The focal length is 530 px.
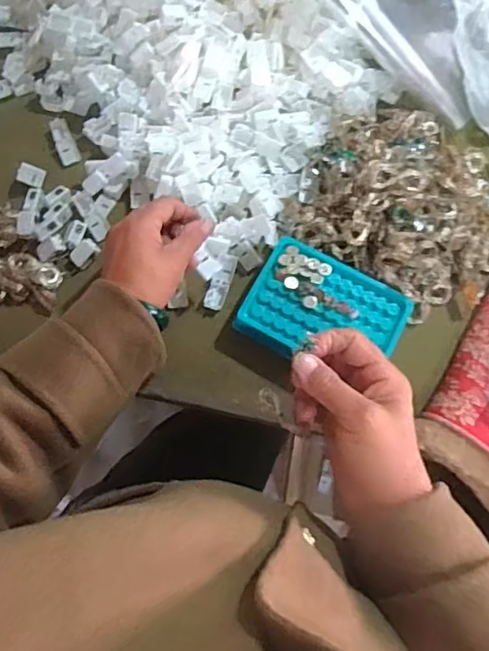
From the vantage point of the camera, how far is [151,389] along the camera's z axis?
1.535 feet

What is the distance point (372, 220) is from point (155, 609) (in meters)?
0.385

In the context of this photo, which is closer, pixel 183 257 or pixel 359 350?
pixel 359 350

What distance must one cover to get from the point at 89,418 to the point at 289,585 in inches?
6.83

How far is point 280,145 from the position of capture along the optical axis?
0.536m

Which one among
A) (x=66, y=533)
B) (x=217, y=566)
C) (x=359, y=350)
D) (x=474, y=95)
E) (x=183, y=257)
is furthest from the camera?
(x=474, y=95)

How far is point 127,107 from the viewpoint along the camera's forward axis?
52.0 centimetres

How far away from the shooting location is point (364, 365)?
393 millimetres

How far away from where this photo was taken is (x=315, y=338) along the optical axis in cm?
39.1

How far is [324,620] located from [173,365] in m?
0.242

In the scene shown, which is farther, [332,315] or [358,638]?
[332,315]

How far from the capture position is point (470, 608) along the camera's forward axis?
0.342m

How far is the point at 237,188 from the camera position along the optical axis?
518mm

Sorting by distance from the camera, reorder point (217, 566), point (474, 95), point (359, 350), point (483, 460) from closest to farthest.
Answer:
1. point (217, 566)
2. point (359, 350)
3. point (483, 460)
4. point (474, 95)

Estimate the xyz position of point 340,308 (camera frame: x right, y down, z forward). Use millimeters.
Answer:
(80, -18, 490)

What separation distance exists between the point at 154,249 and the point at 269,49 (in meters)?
0.262

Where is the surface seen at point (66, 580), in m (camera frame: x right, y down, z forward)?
(-0.078, 0.108, 0.230)

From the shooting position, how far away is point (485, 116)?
55.6cm

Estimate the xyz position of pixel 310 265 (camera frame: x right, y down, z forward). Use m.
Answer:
(0.056, -0.058, 0.502)

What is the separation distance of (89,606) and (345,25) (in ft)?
1.787

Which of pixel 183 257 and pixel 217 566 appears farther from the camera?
pixel 183 257

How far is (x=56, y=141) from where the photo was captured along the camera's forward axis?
0.527 m

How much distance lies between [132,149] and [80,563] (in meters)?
0.398
